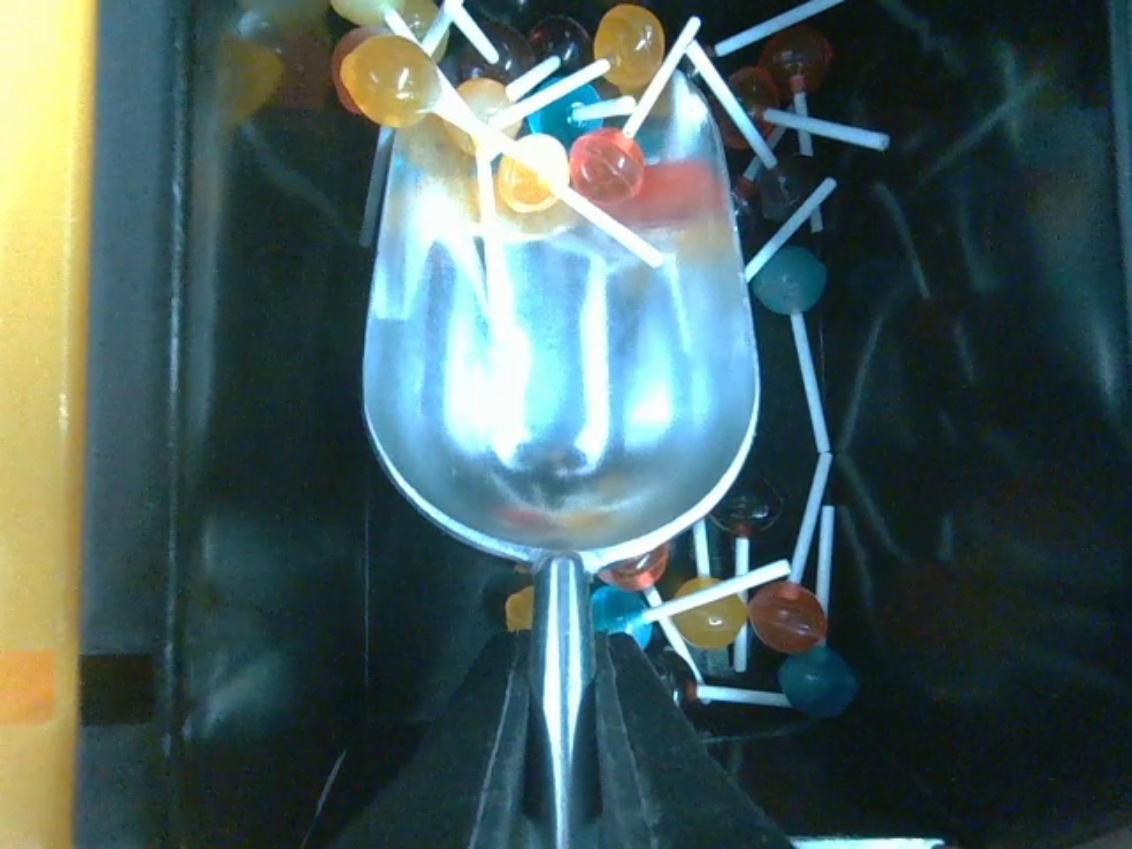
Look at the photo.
1. Between saying the round blue candy at (787, 283) is on the photo's right and saying it is on the photo's left, which is accurate, the first or the second?
the first
2. Which way should the camera turn, left or right, for the round blue candy at (787, 283) to leave the frame before whatever is at the centre of the current view does?
left
